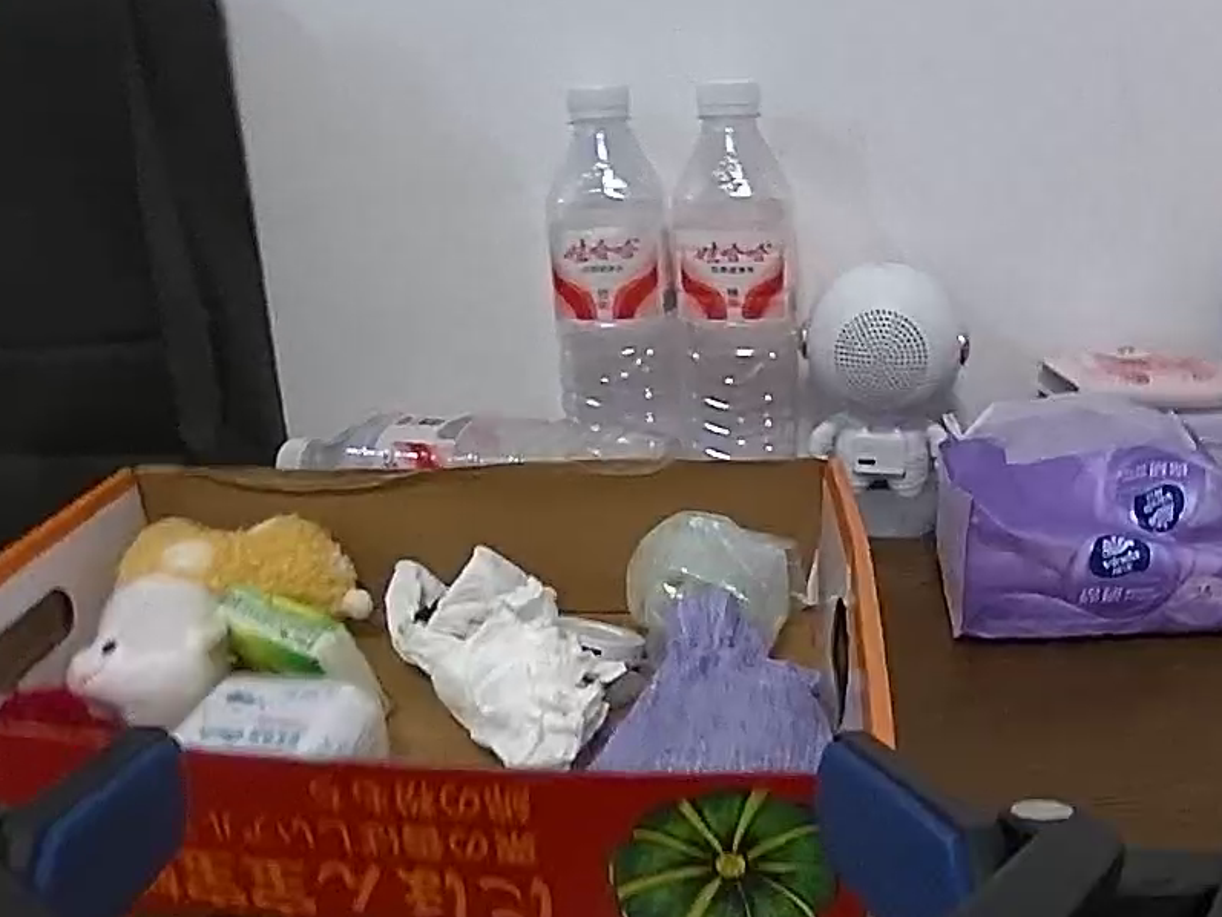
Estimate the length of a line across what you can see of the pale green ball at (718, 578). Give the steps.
Physical span ≈ 6.4 cm
Edges: (626, 578), (794, 578)
Apparent span = 794 - 626 = 168 px
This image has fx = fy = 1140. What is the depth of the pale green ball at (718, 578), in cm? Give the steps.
Depth = focal length · physical span / apparent span = 1140 · 6.4 / 168 = 43.4 cm
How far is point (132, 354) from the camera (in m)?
0.560
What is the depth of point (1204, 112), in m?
0.511
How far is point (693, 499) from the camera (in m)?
0.473
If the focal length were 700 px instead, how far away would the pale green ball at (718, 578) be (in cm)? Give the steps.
Depth = focal length · physical span / apparent span = 700 · 6.4 / 168 = 26.7 cm
